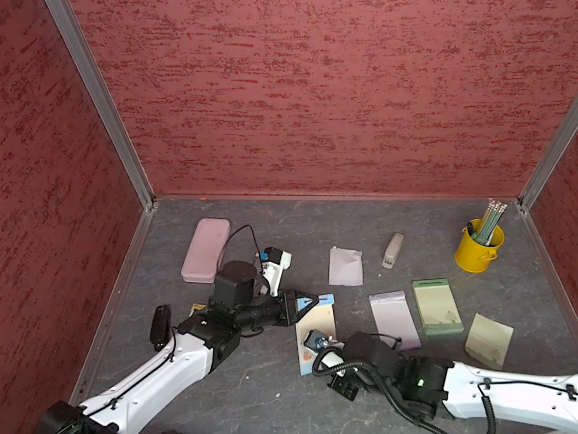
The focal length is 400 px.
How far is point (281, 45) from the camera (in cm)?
89.1
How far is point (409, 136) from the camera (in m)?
1.085
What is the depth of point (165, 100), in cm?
100.8
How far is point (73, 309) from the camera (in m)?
0.907
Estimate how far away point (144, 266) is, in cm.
107.2
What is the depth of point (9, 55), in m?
0.714
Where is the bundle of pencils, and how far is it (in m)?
(493, 210), 0.979 m
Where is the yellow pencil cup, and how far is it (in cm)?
(472, 256), 101.8 cm
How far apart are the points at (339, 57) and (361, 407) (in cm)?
77.9
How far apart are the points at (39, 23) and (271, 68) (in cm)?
46.9
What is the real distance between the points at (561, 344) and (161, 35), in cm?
116.4
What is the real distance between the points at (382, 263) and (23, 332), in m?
0.810
